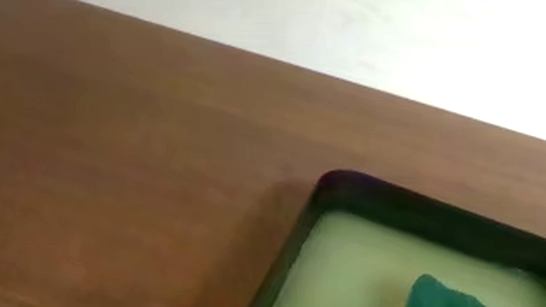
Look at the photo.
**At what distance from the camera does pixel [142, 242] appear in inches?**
14.0 in.

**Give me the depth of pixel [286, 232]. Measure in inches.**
15.2 in.

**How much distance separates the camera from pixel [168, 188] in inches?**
16.0 in.

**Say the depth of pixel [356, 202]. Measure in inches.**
15.6 in.

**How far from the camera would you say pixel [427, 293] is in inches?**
12.1 in.

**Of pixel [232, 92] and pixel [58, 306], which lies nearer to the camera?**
Pixel [58, 306].

